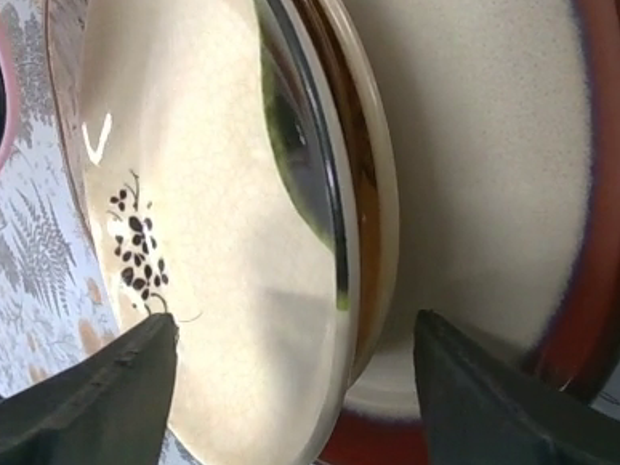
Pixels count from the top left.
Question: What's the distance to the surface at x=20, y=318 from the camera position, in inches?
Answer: approximately 22.3 in

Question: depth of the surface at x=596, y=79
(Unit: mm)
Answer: approximately 106 mm

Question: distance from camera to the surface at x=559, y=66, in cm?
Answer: approximately 11.5 cm

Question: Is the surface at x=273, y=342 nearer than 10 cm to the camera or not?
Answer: no

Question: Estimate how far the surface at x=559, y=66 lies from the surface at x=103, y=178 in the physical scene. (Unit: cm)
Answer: approximately 16.0 cm

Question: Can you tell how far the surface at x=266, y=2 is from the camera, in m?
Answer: approximately 0.120 m

